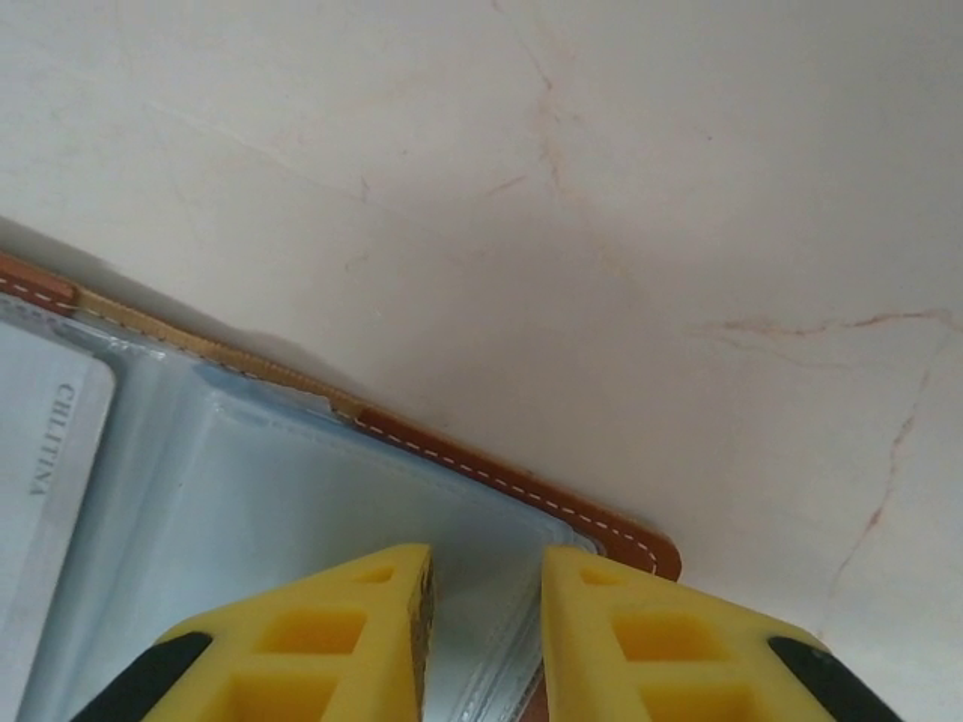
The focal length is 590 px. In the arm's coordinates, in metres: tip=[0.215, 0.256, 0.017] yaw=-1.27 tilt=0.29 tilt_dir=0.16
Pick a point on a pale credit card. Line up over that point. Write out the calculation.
Pale credit card: at (54, 387)
Where the gripper would land: (486, 568)
Error right in the picture ≈ -0.063 m
Error up in the picture ≈ 0.030 m
Picture right, in the arm's axes = (cos(yaw), sin(yaw)) = (cos(-1.27), sin(-1.27)) = (0.296, -0.955)
Picture up, in the arm's axes = (-sin(yaw), cos(yaw)) = (0.955, 0.296)
Move = error right × picture right + error up × picture up = -0.063 × (0.296, -0.955) + 0.030 × (0.955, 0.296) = (0.010, 0.069) m
Target = tip + move = (0.215, 0.256) + (0.010, 0.069) = (0.225, 0.325) m
Length of the move = √(0.010² + 0.069²) = 0.070 m
Lined up to begin with (within 0.02 m)? 0.070 ≥ 0.02, so no
